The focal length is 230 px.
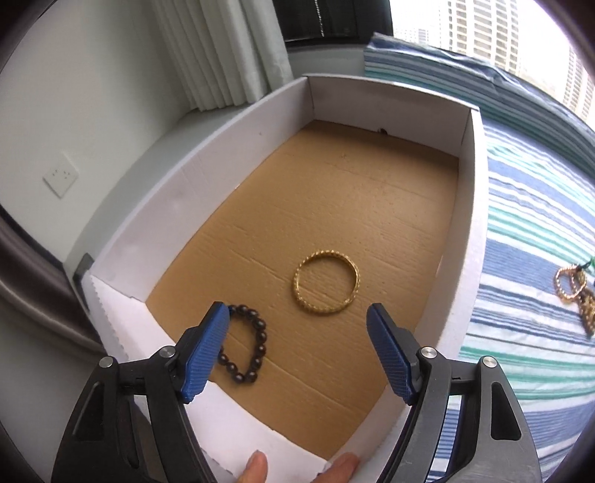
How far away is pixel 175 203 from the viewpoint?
266mm

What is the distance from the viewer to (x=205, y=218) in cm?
31.7

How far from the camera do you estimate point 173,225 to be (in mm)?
275

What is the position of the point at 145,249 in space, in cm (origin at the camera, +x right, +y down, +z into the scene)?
(-19.2, 0.5, 24.7)

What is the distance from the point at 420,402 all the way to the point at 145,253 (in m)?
0.307

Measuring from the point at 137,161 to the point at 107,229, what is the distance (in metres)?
0.282

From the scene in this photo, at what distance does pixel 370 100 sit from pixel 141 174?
596 mm

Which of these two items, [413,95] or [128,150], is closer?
[413,95]

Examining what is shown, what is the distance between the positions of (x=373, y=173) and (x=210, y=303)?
0.915 ft

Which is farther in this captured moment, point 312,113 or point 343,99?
point 312,113

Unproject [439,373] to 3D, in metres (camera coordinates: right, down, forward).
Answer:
(0.050, 0.044, 0.059)

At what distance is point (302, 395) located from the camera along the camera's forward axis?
0.182 m

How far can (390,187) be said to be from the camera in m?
0.289

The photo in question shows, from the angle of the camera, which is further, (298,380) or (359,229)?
(359,229)

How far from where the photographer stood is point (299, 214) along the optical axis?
0.293 metres

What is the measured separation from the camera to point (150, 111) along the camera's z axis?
21.55 inches

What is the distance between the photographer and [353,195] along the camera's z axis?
293mm

